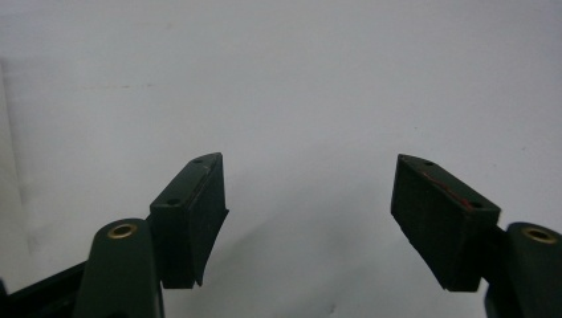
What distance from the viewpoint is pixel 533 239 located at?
63 mm

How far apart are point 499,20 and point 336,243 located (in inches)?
10.30

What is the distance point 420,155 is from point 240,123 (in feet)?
0.32

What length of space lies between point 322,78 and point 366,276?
12.2 cm

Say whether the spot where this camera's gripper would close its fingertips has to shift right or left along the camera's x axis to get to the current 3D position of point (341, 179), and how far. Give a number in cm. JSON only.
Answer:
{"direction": "right", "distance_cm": 1.9}

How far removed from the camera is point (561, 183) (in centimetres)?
14.2

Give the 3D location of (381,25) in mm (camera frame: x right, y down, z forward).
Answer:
(81, -108, 232)

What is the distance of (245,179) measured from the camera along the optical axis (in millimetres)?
135

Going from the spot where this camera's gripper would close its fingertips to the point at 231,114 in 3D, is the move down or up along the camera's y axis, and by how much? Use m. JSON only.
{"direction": "up", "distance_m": 0.032}

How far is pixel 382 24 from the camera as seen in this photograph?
0.23 meters

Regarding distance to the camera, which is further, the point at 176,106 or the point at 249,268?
the point at 176,106

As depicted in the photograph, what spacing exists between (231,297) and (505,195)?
0.439 feet

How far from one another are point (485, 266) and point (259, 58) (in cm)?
17.0

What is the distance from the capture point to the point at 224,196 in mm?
111

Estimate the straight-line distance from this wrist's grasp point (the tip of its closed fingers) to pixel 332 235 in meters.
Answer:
0.03

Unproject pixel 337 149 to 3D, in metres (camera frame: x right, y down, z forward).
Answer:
(0.029, -0.005, 0.150)

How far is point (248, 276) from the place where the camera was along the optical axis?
109 millimetres

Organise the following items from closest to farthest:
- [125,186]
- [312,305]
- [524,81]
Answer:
1. [312,305]
2. [125,186]
3. [524,81]

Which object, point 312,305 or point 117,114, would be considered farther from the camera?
point 117,114

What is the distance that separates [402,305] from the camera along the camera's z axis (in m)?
0.10

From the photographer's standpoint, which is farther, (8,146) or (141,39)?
(141,39)

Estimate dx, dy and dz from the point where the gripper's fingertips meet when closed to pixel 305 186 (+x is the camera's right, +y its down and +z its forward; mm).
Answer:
(2, 5, 21)

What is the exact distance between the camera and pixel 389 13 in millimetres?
246

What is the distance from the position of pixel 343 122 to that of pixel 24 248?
0.15 meters

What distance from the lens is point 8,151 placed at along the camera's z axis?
5.44 inches

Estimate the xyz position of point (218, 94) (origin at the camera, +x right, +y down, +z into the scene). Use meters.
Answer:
(-0.038, -0.038, 0.171)

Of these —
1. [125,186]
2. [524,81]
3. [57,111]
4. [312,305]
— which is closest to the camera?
[312,305]
